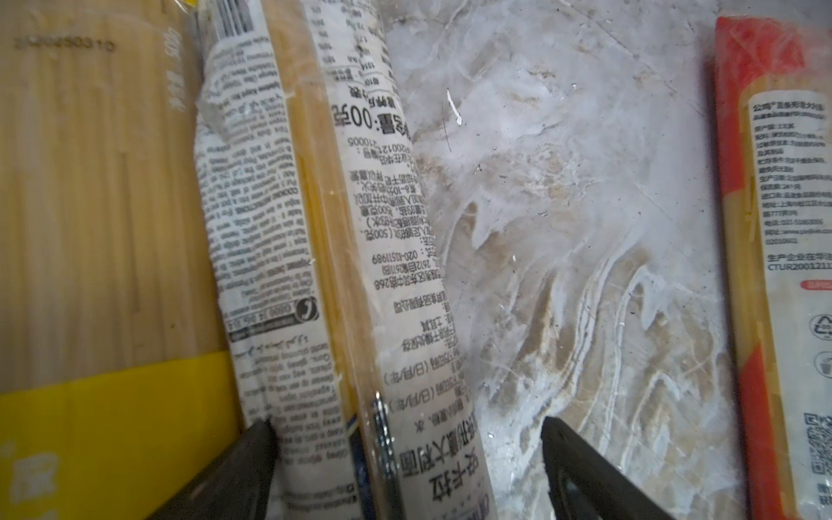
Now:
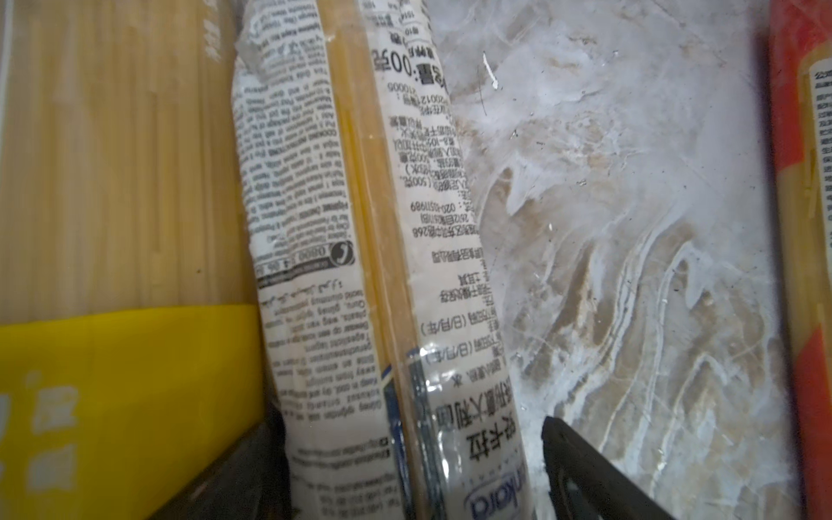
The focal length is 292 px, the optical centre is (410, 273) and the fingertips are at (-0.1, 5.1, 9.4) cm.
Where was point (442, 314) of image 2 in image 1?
[405, 362]
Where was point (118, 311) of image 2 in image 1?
[97, 374]
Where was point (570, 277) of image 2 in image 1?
[533, 306]
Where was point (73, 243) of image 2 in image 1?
[45, 310]
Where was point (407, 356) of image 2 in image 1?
[371, 406]
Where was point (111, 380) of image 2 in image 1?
[90, 443]
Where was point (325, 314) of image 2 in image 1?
[294, 367]
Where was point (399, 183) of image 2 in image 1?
[361, 237]
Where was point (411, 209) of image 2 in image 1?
[373, 261]
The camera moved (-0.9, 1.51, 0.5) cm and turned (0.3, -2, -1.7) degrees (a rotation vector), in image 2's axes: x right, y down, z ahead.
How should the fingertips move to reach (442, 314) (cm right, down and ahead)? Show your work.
Same point in image 1: (405, 362)
Lens distortion: small, but non-square pixels can throw off triangulation
Depth by eye ≈ 8.8 cm
Right of the camera = (x - centre x) * depth / focal length = (442 - 410) * 8.8 / 292 = 1.0 cm
Down from the camera = (y - centre y) * depth / focal length = (314 - 273) * 8.8 / 292 = 1.2 cm
From the fingertips = (right, down, depth) - fingertips = (1.0, 1.2, 8.8) - (-0.1, 5.1, 9.4) = (1.1, -3.9, -0.6) cm
Between the fingers? no
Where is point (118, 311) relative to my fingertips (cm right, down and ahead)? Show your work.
Same point in image 1: (97, 374)
Lens distortion: small, but non-square pixels can throw off triangulation
Depth by eye ≈ 7.9 cm
Right of the camera = (x - centre x) * depth / focal length = (118 - 410) * 7.9 / 292 = -7.9 cm
Down from the camera = (y - centre y) * depth / focal length = (311 - 273) * 7.9 / 292 = 1.0 cm
From the fingertips = (right, down, depth) - fingertips = (-7.9, 1.0, 7.9) - (-0.1, 5.1, 9.4) = (-7.8, -4.1, -1.5) cm
Between the fingers? no
